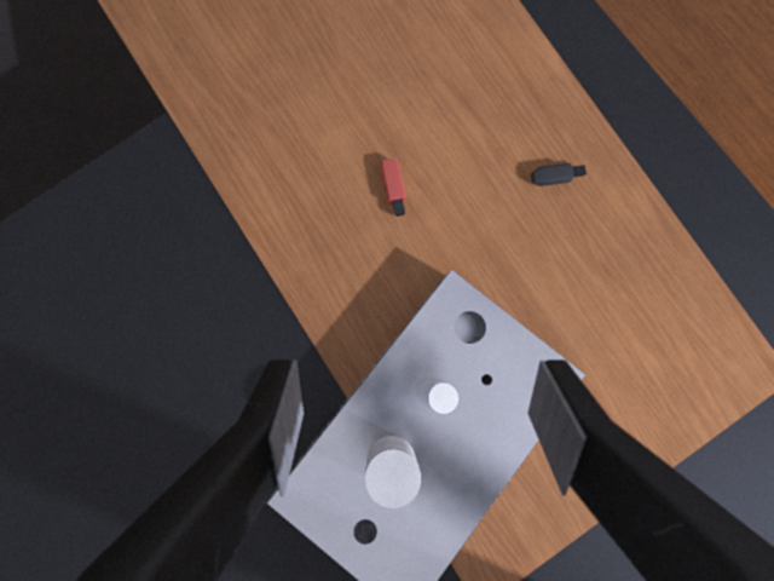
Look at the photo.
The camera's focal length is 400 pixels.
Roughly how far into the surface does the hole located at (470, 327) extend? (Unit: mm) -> 26
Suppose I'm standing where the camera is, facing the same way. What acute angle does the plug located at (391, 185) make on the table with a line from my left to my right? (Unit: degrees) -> 78
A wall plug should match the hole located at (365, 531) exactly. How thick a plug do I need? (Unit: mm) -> 16
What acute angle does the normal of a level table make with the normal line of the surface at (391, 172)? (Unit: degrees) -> 1
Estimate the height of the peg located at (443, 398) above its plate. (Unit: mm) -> 6
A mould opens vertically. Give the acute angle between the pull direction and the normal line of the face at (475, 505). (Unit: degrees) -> 0
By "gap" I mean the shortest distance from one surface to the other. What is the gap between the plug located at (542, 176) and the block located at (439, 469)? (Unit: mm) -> 105
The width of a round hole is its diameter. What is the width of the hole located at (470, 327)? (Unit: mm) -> 24
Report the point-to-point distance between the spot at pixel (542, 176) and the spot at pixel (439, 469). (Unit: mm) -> 240
